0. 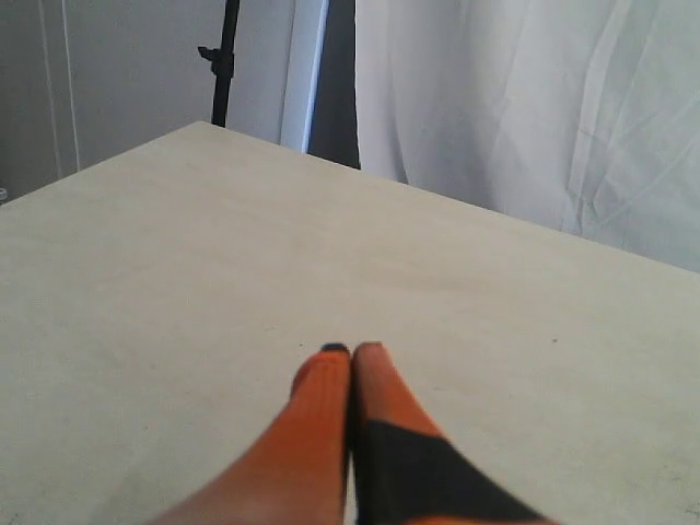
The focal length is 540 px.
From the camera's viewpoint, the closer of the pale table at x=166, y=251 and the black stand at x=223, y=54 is the pale table.
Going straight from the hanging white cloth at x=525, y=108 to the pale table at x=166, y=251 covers 48.0 cm.
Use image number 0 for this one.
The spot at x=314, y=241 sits 49.6 cm from the camera.
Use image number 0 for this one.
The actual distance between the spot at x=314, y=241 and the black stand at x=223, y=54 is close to 36.8 cm.
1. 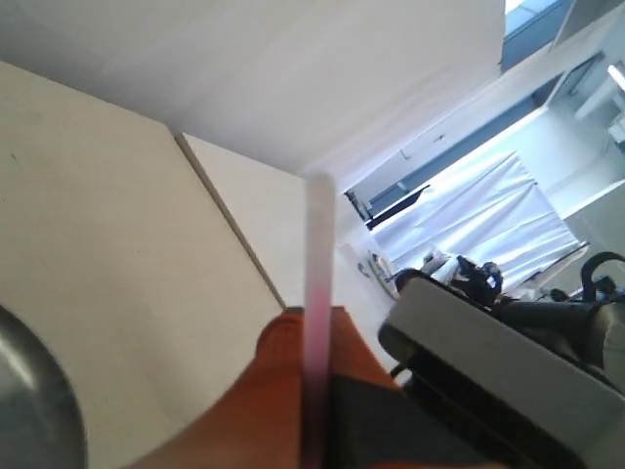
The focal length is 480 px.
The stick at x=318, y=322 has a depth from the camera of 8.8 cm.
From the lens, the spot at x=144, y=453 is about 42.9 cm away.
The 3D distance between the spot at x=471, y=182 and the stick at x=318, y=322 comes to 362.0 cm.
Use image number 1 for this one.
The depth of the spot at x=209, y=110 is 101.1 cm.
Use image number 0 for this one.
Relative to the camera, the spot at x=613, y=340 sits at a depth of 45.2 cm.
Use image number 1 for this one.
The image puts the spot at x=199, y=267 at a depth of 72.9 cm.
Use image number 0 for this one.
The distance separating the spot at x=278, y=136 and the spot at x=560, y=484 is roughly 85.3 cm.
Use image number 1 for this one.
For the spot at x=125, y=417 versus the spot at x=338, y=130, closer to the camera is the spot at x=125, y=417.
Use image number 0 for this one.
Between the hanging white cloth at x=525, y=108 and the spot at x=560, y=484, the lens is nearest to the spot at x=560, y=484.
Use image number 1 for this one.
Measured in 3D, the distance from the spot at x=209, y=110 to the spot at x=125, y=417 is 70.0 cm.
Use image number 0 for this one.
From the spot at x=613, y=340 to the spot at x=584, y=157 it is 30.5 cm.
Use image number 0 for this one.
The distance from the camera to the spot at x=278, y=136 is 105.1 cm.
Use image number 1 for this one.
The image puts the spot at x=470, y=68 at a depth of 151.1 cm.
